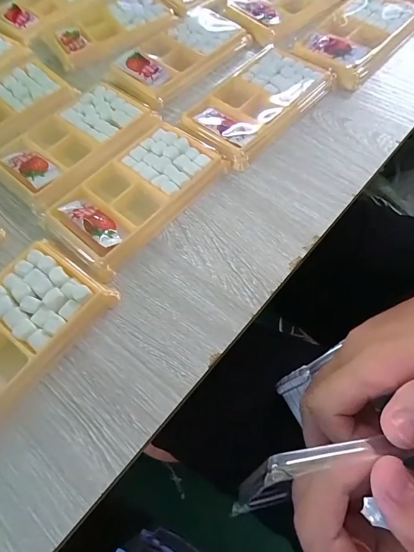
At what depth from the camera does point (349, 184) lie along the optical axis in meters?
0.269

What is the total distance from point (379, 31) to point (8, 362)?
0.420m

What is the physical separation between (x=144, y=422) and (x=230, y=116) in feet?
0.810

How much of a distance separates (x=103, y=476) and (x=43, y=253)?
148 millimetres

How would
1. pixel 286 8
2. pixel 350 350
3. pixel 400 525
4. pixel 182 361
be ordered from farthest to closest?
pixel 286 8, pixel 182 361, pixel 350 350, pixel 400 525

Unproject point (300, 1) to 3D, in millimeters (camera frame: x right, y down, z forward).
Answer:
(101, -294, 375)

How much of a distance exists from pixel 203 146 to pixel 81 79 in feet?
0.552

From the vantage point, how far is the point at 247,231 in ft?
0.842

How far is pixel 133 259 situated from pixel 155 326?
0.176 ft

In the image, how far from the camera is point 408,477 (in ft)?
0.458

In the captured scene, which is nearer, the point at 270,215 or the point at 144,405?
the point at 144,405

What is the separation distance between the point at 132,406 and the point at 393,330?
0.503ft

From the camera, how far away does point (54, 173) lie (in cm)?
28.2

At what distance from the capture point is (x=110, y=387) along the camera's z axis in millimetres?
213

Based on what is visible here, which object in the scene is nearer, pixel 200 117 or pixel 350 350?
pixel 350 350

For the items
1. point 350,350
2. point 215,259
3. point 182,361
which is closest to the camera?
point 350,350

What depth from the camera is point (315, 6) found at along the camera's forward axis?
1.214 feet

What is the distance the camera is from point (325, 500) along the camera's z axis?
0.146 m

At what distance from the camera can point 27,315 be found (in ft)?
0.741

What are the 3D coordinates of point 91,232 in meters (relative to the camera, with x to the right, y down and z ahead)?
(-0.082, -0.031, 0.249)

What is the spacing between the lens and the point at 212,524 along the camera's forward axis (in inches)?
29.18

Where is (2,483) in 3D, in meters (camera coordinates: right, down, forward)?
(-0.113, 0.114, 0.193)

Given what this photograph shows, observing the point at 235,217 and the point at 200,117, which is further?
the point at 200,117
